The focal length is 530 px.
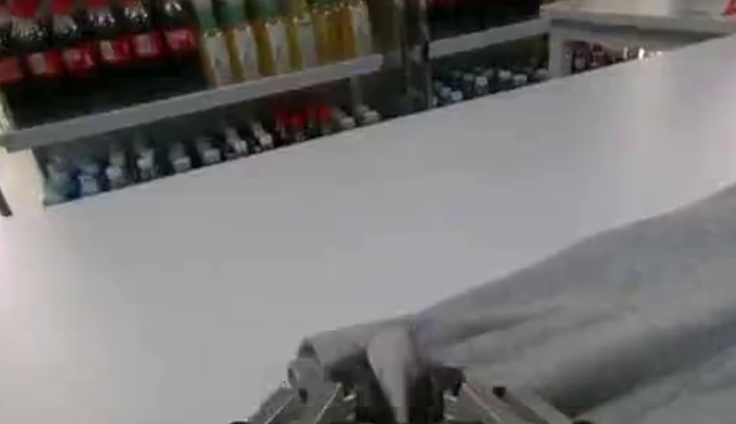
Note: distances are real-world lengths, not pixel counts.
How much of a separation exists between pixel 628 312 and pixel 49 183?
136.2 centimetres

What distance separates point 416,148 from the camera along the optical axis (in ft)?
1.709

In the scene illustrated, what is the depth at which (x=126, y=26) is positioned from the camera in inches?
45.26

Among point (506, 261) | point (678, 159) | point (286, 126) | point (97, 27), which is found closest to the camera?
point (506, 261)

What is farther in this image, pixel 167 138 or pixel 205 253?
pixel 167 138

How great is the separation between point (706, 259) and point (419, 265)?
0.543ft

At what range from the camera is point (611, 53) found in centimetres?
167.5

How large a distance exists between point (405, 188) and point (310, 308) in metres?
0.170

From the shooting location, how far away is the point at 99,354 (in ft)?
0.941

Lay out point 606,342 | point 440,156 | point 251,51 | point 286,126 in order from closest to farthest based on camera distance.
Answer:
point 606,342, point 440,156, point 251,51, point 286,126

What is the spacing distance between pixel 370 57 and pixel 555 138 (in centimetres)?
92.7

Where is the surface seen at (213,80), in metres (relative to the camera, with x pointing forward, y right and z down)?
(1.248, -0.363, -0.307)

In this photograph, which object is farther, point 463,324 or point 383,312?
point 383,312

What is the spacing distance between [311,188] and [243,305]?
170 millimetres

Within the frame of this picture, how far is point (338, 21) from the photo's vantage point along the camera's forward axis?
131.8 centimetres

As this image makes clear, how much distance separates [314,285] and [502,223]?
0.456 feet

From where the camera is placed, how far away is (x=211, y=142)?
1.408 m

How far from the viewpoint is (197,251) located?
384 millimetres

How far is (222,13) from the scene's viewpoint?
1.233m

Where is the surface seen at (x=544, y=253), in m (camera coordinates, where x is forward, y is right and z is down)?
(0.327, 0.110, 0.026)

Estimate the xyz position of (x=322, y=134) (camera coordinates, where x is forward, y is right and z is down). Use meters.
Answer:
(1.380, -0.118, -0.200)

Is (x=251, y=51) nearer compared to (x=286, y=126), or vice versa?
(x=251, y=51)

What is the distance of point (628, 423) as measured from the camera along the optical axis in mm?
199
